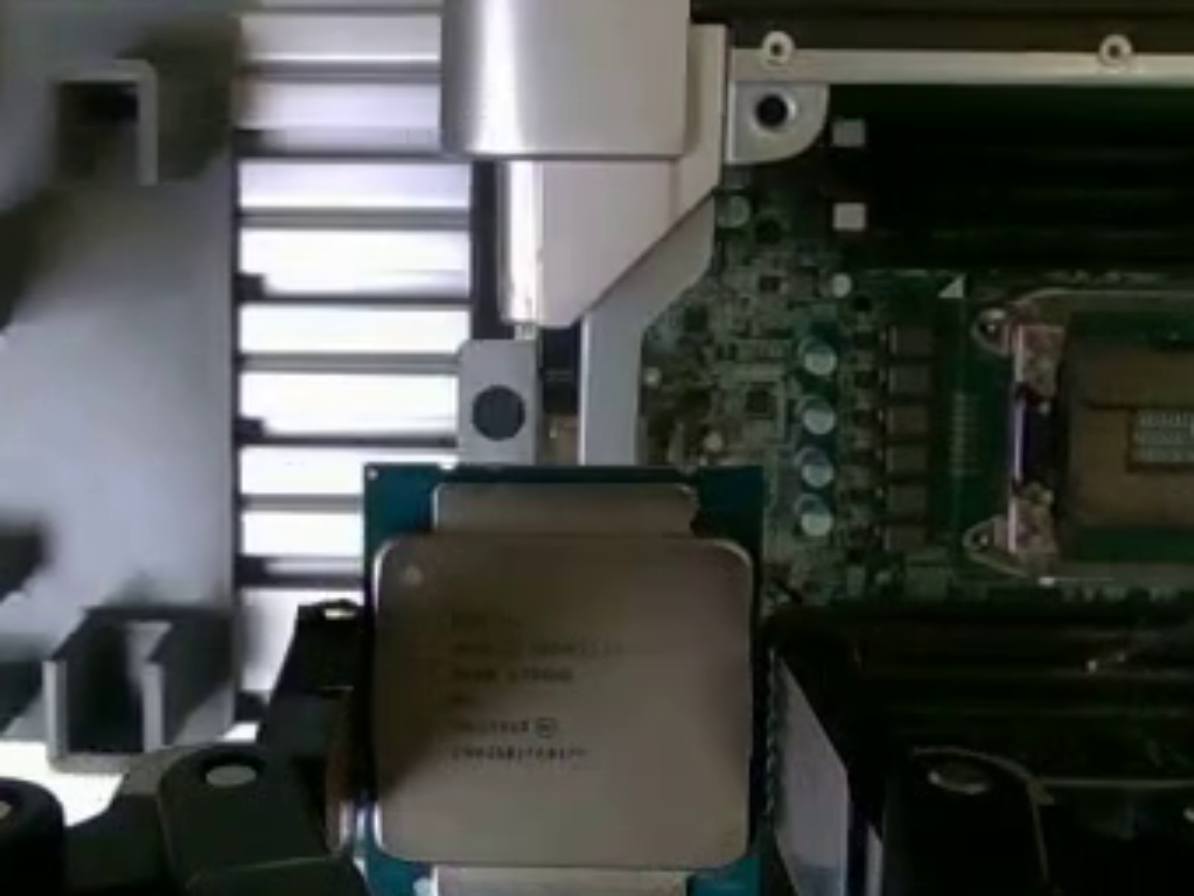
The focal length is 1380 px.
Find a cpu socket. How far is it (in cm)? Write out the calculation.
Location: (1171, 414)
Endpoints: (1158, 579), (1167, 295)
Size in pixels = √((1167 - 1158)² + (579 - 295)²) = 284 px
Actual size ≈ 7.4 cm
Depth = focal length × actual size / size in pixels = 1380 × 7.4 / 284 = 36.0 cm
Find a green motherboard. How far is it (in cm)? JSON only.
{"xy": [828, 362], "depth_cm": 35.0}
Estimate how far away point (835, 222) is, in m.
0.338
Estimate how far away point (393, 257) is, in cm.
38.0
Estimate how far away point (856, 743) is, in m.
0.116
